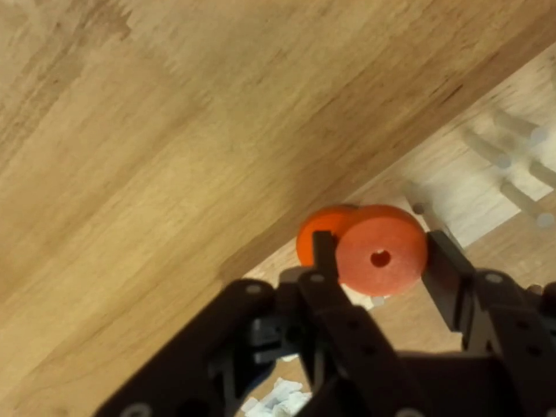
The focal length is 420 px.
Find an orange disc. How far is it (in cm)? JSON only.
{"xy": [381, 249], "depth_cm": 15.8}
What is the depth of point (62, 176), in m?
0.21
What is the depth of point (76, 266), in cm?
22.6
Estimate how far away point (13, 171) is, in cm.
21.0
